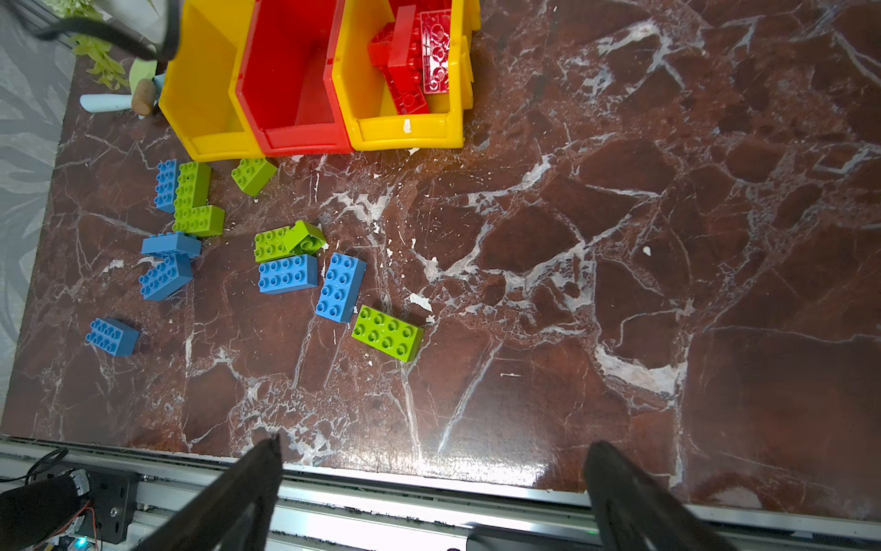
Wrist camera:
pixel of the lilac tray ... Not visible
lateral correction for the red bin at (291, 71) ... Left
